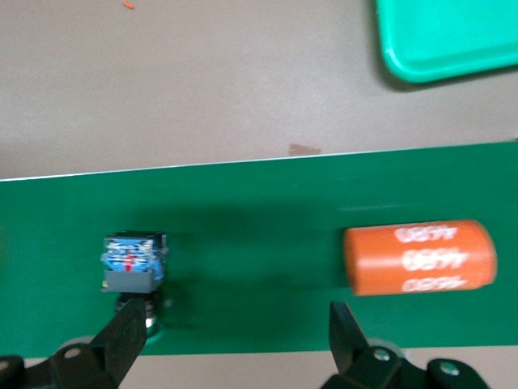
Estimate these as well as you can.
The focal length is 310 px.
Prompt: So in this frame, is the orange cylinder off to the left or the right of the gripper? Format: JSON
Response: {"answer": "right"}

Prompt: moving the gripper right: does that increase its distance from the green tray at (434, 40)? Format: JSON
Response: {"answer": false}

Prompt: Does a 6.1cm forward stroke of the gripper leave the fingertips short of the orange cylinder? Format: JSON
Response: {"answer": false}

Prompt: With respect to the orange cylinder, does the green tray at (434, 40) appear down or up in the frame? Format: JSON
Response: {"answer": "up"}

